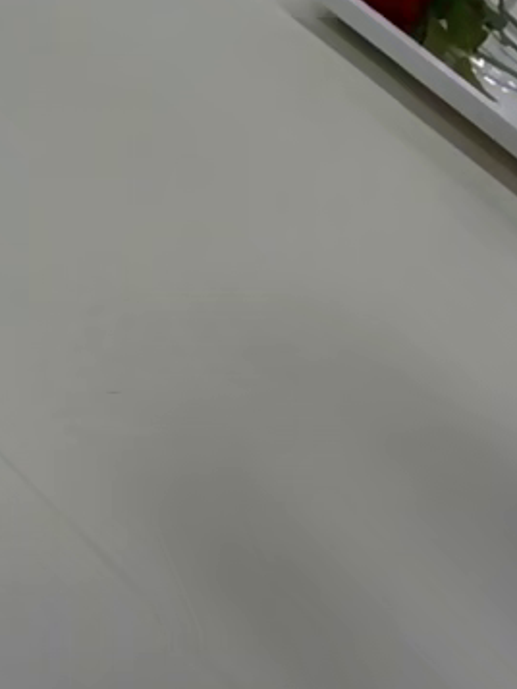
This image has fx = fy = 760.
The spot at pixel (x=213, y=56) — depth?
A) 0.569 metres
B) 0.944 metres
A
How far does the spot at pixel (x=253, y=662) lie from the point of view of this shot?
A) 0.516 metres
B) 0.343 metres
B
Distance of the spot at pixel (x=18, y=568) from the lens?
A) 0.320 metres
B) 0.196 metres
A
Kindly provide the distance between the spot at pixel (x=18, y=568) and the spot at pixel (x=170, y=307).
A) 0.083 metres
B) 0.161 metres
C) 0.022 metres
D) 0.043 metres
B
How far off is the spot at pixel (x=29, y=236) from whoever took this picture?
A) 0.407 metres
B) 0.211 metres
A
